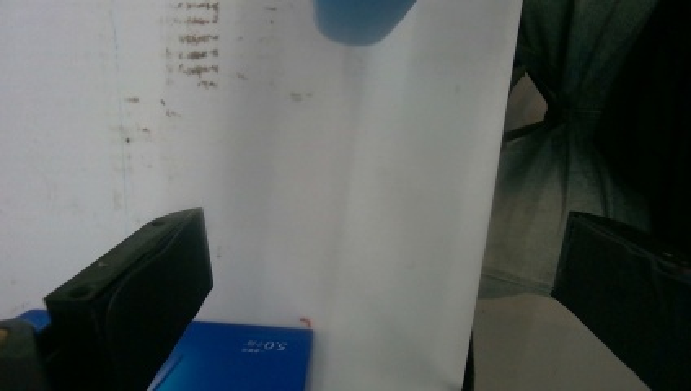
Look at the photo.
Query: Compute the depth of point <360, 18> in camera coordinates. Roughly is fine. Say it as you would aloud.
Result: two hundred sixty millimetres
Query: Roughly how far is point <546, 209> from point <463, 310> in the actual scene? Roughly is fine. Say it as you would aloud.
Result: one hundred eighty-seven millimetres
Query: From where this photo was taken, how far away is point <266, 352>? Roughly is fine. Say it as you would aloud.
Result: two hundred sixty-seven millimetres
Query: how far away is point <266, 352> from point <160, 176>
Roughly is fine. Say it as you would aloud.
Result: one hundred sixty-one millimetres
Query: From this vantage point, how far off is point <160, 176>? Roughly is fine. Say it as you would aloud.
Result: two hundred eighty millimetres
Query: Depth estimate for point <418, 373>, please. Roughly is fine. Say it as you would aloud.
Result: three hundred fifteen millimetres
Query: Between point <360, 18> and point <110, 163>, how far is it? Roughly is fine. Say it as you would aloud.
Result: two hundred twenty-six millimetres
